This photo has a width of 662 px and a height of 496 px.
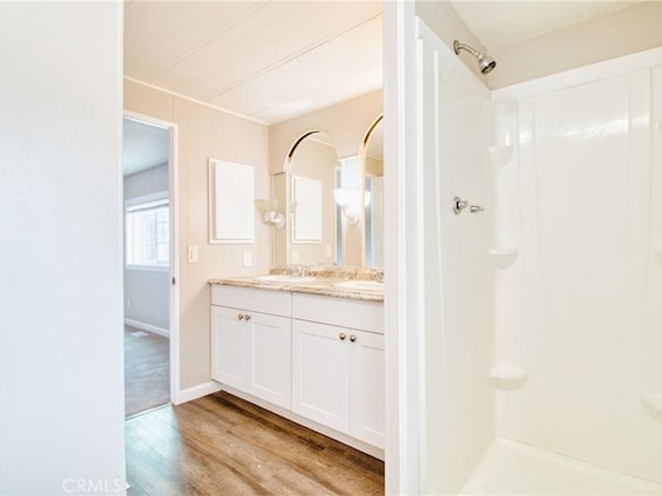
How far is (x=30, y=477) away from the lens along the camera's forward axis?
421 mm

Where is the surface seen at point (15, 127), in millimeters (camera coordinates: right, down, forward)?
(-352, -135, 414)

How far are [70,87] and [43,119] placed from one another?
0.05 metres

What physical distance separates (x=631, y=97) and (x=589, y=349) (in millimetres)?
1181

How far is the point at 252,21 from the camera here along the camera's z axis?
5.68 feet

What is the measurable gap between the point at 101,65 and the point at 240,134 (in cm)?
258

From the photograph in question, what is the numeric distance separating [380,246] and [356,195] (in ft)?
1.33

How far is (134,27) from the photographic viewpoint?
70.2 inches

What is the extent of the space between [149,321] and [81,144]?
16.5 ft

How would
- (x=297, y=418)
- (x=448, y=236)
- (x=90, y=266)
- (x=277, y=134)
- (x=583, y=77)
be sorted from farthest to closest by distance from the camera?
(x=277, y=134), (x=297, y=418), (x=583, y=77), (x=448, y=236), (x=90, y=266)

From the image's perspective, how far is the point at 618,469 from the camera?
1.64 m

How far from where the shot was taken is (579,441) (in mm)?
1733

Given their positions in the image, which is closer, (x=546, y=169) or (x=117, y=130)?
(x=117, y=130)

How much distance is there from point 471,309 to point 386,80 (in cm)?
106

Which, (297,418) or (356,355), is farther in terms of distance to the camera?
(297,418)

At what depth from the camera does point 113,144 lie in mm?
497

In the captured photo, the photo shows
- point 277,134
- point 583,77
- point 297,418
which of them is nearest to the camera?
point 583,77

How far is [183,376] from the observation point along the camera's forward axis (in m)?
2.57

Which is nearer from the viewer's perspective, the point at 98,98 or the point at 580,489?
the point at 98,98

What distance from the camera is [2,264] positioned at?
404mm

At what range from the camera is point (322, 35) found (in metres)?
1.85

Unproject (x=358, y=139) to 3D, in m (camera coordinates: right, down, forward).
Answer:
(0.19, -0.76, 2.54)

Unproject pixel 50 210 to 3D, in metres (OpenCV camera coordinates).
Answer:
(-0.33, -0.04, 0.44)
